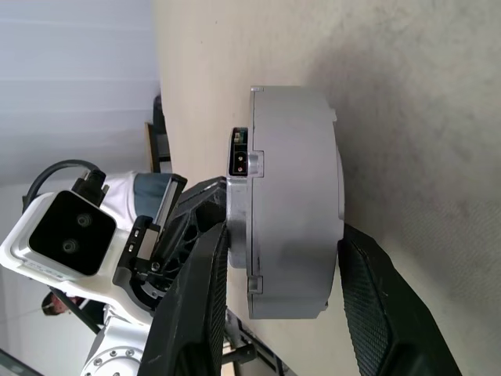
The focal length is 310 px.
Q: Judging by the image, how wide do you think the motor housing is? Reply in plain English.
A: I'd put it at 3.3 cm.
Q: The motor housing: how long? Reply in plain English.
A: About 7.4 cm, I think.
